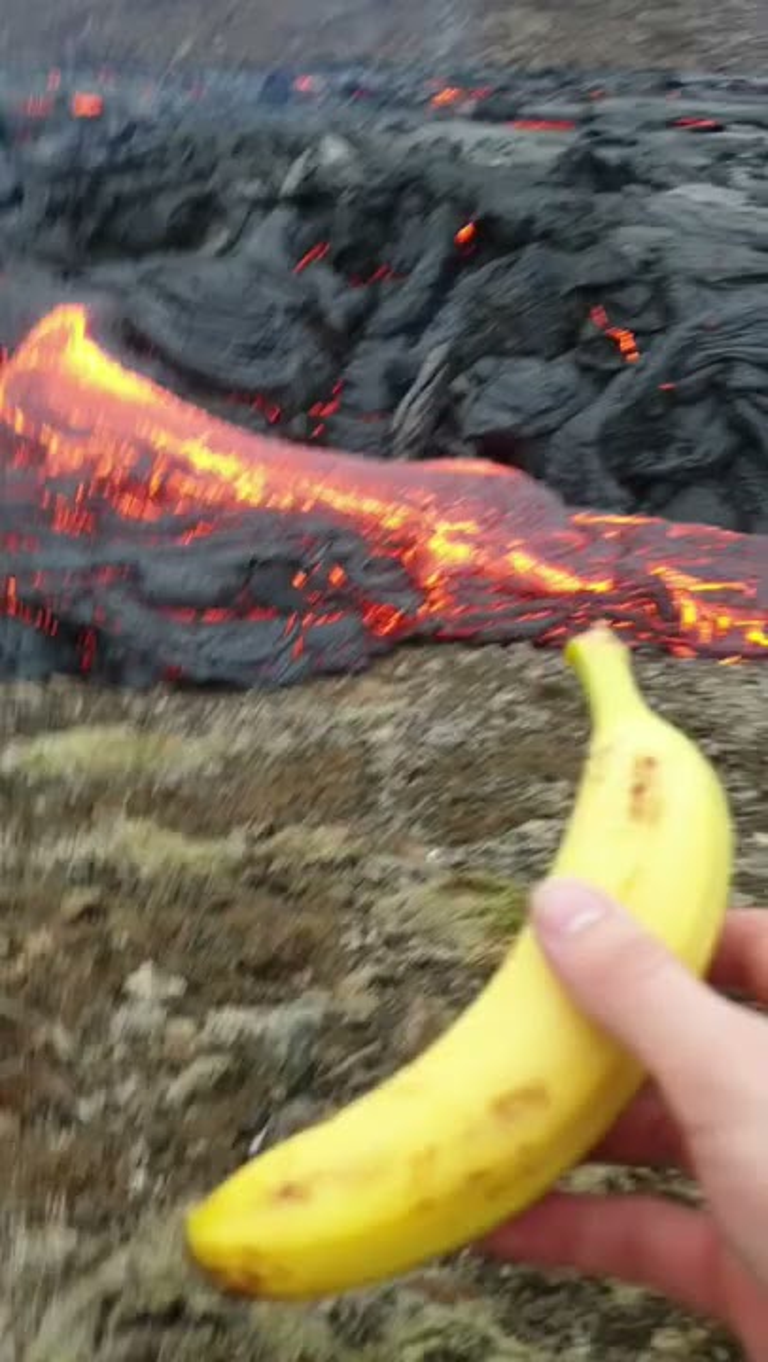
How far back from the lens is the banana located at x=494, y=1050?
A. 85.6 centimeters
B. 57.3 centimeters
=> B. 57.3 centimeters
